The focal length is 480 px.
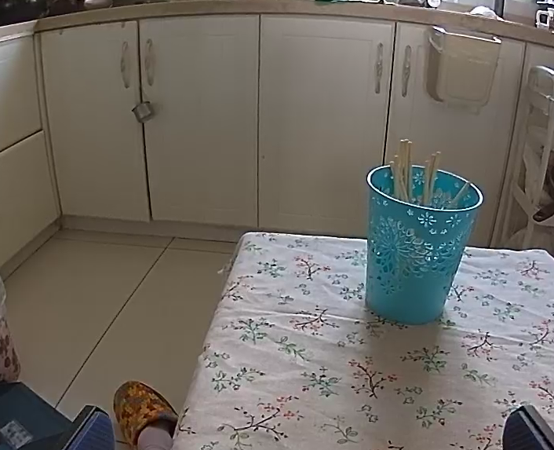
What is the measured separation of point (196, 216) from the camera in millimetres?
1541

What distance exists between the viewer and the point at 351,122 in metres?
1.32

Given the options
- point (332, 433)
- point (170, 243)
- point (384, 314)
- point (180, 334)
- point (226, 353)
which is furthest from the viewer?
point (170, 243)

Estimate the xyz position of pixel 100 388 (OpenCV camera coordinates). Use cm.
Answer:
(-40.5, 36.0, 100.0)

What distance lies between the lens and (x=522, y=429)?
0.09m

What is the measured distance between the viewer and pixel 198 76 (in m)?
1.34

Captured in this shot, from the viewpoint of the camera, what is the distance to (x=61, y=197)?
159.5 cm

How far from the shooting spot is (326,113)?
1329 millimetres

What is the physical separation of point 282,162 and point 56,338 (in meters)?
0.80

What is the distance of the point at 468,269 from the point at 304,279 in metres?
0.24

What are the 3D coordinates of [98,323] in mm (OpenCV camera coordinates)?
(-478, 253, 1208)

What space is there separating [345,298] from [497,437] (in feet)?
0.86

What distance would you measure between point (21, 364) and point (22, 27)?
3.251ft

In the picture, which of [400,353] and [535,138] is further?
[535,138]

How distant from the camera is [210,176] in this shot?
1472mm

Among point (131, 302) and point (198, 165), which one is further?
point (198, 165)

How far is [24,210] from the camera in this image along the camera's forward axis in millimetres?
1421

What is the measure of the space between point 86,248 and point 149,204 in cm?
27.0

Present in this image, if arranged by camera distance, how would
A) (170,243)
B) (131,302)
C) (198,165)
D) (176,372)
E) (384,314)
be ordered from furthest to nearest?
1. (170,243)
2. (198,165)
3. (131,302)
4. (176,372)
5. (384,314)

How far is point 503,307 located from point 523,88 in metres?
0.86

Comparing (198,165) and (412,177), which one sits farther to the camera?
(198,165)

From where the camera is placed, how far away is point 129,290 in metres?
1.35

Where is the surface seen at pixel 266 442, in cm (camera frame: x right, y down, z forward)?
(-1.1, 18.5, 38.5)
